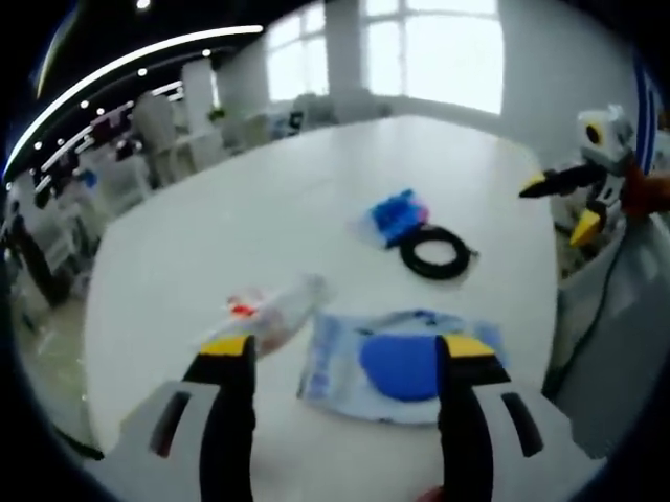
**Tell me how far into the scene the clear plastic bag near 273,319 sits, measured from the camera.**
Approximately 8.5 in.

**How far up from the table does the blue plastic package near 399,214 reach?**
Its top is 1.5 in up.

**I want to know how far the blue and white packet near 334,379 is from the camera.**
I'd estimate 7.0 in.

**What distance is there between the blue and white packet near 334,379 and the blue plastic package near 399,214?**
~11.2 in

